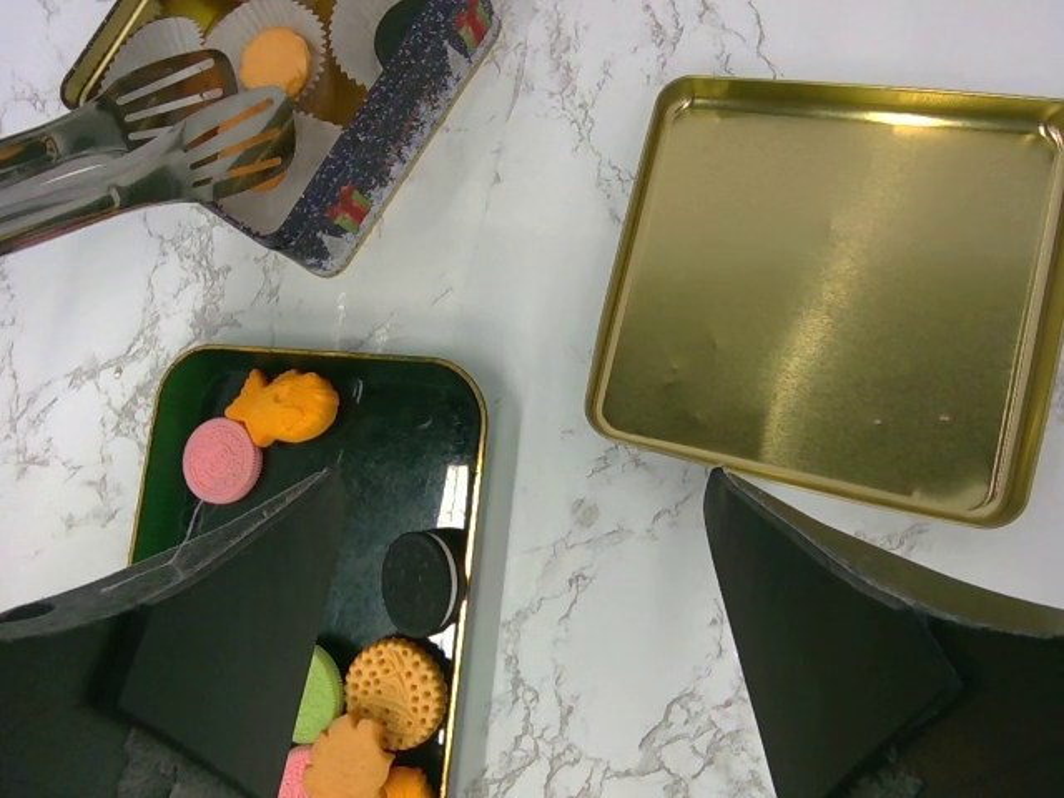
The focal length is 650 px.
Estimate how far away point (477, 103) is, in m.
0.340
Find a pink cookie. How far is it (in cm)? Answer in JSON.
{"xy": [223, 461], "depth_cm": 33.4}
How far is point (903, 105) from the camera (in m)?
0.278
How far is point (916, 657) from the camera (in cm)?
6.9
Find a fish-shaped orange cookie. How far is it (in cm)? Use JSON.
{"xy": [293, 408], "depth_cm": 31.5}
